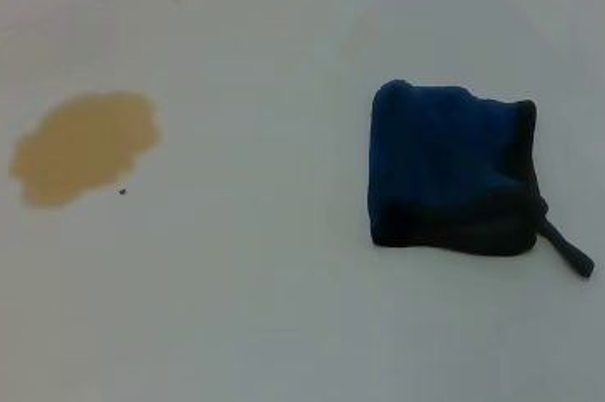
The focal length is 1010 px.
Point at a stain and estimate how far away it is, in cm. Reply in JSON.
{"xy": [85, 147], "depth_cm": 61.6}
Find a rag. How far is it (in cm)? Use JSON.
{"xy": [451, 186], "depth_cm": 57.0}
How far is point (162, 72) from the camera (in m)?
0.648
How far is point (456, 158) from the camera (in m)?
0.583
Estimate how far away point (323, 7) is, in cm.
67.7
